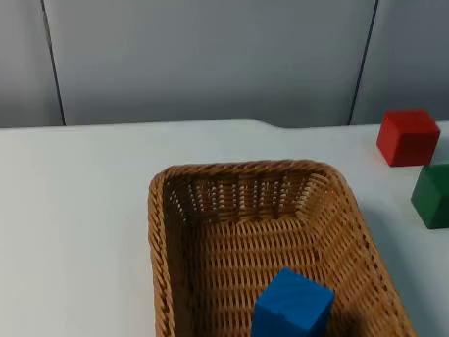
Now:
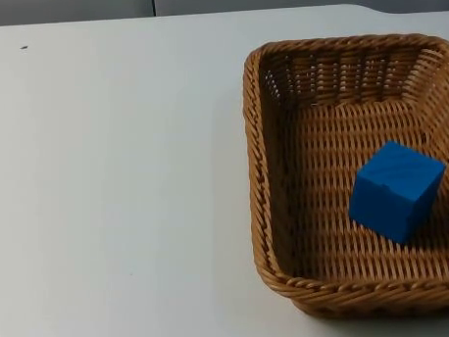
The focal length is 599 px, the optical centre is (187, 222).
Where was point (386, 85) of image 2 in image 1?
[281, 204]
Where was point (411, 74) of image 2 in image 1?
[302, 195]
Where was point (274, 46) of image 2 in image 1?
[177, 170]
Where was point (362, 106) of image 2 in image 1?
[260, 223]
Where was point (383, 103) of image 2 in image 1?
[279, 220]
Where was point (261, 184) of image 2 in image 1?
[166, 315]
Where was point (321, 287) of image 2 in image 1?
out of view
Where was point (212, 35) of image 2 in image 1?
[120, 147]
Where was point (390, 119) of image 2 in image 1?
[286, 236]
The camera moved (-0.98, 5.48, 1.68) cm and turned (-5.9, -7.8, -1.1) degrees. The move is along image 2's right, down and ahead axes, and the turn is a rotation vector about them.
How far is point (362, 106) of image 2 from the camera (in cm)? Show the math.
Match in image 1: (260, 223)
Lens distortion: small
Corrected for the turn = (260, 223) rotated by (5.9, 7.8, 1.1) degrees = (346, 162)
Parallax in y = 162 − 106 = 56 px
Pixels from centre = 162 − 222 = -60 px
Depth = (focal length × move down − pixels from centre × move ahead) ÷ parallax = (599 × 5.48 − (-60) × 1.68) ÷ 56 = (3282.52 − (-100.8)) ÷ 56 = 3383.32 ÷ 56 = 60.4 cm
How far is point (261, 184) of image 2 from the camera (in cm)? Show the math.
Match in image 1: (166, 315)
Lens distortion: small
Corrected for the turn = (166, 315) rotated by (5.9, 7.8, 1.1) degrees = (246, 253)
Parallax in y = 253 − 184 = 69 px
Pixels from centre = 253 − 222 = 31 px
Depth = (focal length × move down − pixels from centre × move ahead) ÷ parallax = (599 × 5.48 − 31 × 1.68) ÷ 69 = (3282.52 − 52.08) ÷ 69 = 3230.44 ÷ 69 = 46.8 cm
